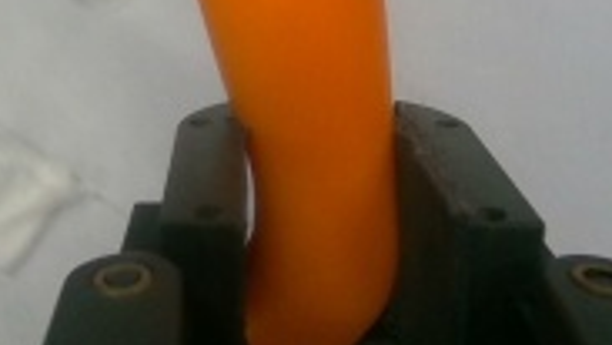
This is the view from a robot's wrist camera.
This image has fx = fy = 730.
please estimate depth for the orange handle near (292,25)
It's about 3.4 inches away.
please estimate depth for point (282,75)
It's about 3.5 inches away.
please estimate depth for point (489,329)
It's about 3.1 inches away.
